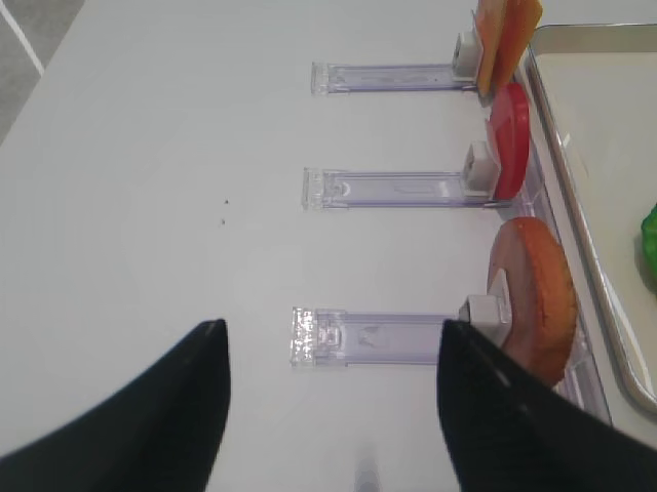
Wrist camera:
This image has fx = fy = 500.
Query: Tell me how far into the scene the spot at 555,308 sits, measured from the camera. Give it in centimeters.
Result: 23cm
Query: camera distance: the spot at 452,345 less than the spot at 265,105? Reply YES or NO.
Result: YES
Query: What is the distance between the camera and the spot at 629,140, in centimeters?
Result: 41cm
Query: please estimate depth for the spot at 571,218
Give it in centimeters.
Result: 37cm
